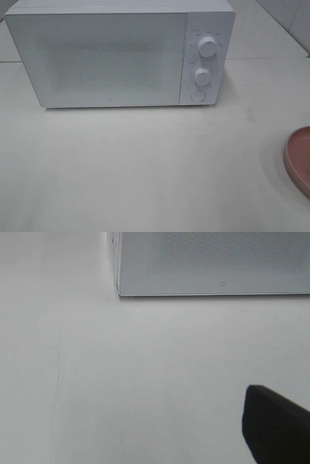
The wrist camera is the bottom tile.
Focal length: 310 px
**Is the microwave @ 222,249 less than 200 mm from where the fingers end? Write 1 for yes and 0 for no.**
0

